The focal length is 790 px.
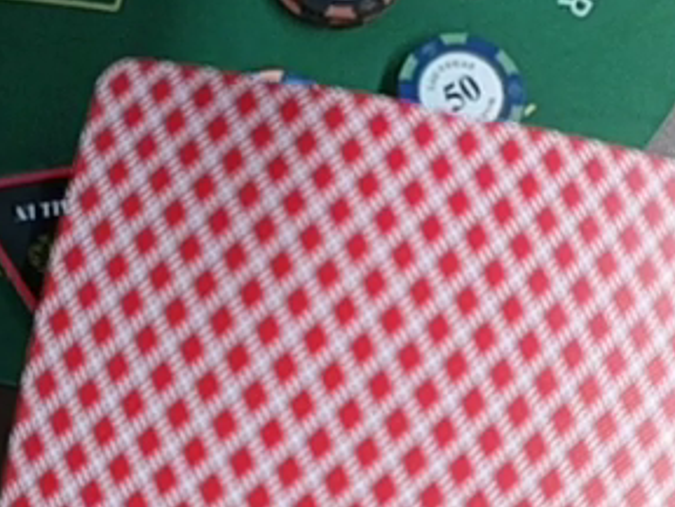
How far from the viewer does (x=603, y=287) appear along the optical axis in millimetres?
63

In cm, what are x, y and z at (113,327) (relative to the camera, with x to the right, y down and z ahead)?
(-1.8, 0.6, 6.2)

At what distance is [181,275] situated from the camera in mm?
63

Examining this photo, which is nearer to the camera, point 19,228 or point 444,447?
point 444,447

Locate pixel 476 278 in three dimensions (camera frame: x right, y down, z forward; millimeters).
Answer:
(11, 2, 63)

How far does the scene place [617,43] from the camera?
0.826ft

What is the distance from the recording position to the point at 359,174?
0.212 feet

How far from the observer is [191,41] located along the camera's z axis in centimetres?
25.1

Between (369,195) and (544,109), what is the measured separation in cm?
20.0

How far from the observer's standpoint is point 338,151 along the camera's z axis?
0.065 m

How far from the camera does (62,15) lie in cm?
25.3

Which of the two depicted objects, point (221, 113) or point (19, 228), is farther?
point (19, 228)

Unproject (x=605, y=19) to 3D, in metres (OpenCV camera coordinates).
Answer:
(0.092, -0.080, 0.253)

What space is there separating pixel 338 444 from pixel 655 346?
0.028 m

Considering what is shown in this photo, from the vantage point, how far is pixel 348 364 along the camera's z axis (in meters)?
0.061

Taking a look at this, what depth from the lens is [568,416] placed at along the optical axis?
6.1 centimetres

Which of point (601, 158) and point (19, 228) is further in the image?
point (19, 228)

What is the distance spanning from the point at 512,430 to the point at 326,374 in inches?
0.61

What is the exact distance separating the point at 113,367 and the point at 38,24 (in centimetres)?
22.8
